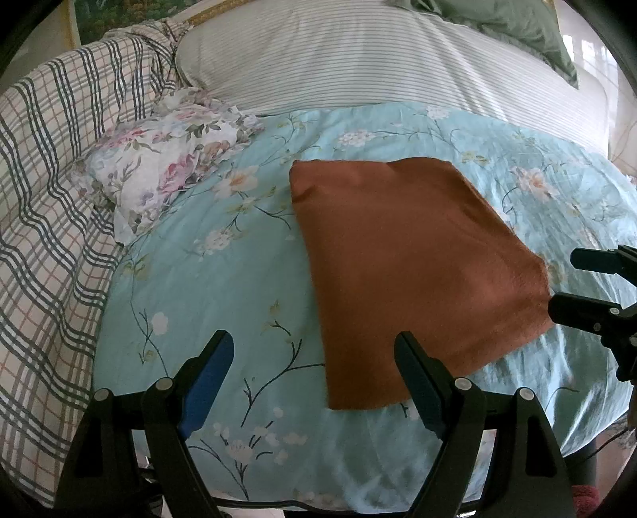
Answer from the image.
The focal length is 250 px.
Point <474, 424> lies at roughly 50 mm from the camera.
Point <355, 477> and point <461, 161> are 483 mm apart.
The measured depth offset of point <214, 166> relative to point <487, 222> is 242 mm.
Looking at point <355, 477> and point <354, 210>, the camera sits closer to point <355, 477>.
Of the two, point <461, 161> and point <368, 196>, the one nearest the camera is point <368, 196>.
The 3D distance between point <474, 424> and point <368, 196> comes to 268 mm.
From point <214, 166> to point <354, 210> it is 361 mm.
